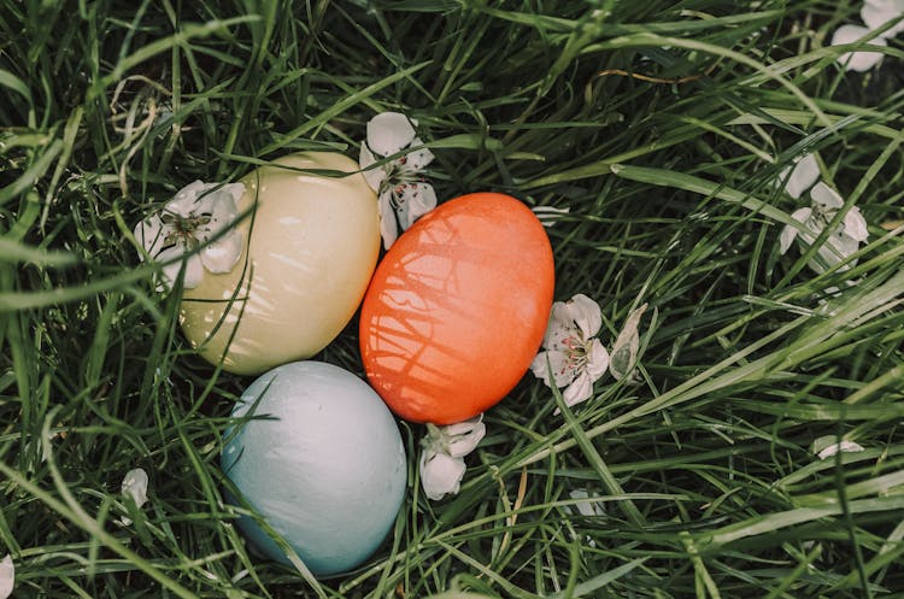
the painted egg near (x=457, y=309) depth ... 11 inches
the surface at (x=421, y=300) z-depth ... 11 inches
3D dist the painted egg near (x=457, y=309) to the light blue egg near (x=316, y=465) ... 2 inches
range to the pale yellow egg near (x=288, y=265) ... 11 inches
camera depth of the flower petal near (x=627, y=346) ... 11 inches
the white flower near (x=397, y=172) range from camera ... 12 inches
